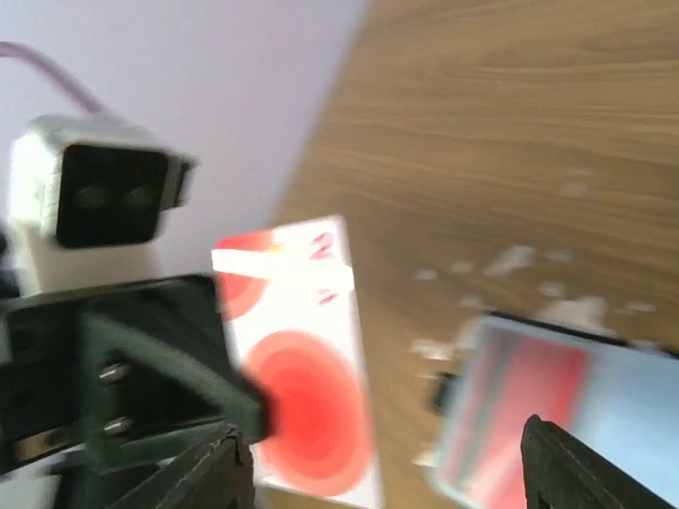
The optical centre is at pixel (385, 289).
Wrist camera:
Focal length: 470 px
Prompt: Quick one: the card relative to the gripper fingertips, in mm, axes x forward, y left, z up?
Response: (46, 25, 4)

